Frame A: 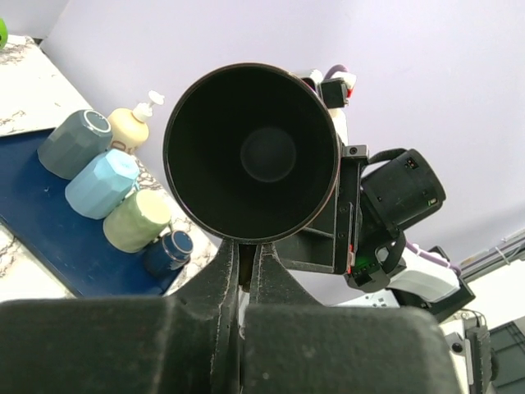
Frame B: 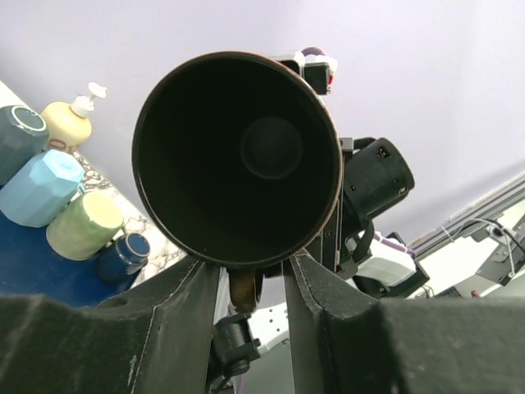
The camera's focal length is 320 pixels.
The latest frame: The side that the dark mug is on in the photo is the left.
